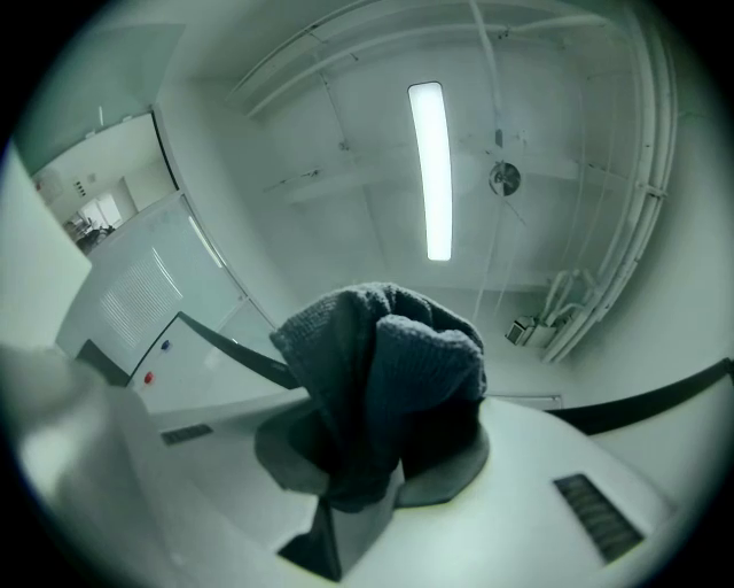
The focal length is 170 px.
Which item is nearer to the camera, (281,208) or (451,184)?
(451,184)

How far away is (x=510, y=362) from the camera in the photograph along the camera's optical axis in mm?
1746

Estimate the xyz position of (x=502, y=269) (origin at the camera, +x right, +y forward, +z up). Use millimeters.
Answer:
(1704, 1938, 305)

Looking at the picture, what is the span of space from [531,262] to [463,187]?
1.293 metres

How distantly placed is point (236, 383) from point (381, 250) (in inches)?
98.07

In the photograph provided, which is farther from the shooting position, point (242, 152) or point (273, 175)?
point (273, 175)

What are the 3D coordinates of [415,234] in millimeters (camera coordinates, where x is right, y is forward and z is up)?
(541, 2060, 720)

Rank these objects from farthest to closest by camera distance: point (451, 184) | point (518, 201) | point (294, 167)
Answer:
point (294, 167) > point (518, 201) > point (451, 184)

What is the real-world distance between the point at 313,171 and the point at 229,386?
2713mm

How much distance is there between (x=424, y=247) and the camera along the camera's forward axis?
214.5cm

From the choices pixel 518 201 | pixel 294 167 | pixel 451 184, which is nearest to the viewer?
pixel 451 184

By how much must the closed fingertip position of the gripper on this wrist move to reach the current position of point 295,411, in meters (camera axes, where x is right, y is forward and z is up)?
(-0.025, -0.045, 0.003)

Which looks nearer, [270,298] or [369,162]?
[369,162]

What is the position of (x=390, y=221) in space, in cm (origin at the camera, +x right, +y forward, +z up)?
(22.4, 203.2, 88.2)

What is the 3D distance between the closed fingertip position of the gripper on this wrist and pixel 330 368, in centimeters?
4.6

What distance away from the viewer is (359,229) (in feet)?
7.396

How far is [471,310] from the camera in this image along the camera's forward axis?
2.228 m

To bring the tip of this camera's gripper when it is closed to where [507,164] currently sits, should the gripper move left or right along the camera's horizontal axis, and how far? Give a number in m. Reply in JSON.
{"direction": "right", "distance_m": 0.749}

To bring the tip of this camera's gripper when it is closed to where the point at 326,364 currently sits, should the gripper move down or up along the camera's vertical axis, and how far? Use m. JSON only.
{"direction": "up", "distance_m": 0.024}

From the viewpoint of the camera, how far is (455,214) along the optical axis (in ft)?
5.676

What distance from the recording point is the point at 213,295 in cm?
139.7

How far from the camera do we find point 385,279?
273.9 cm

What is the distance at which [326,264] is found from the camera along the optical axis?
2886 millimetres

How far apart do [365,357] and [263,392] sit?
102.95 inches

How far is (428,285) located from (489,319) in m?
1.018

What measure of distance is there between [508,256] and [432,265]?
39.01 inches

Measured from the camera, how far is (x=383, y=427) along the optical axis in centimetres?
7.1
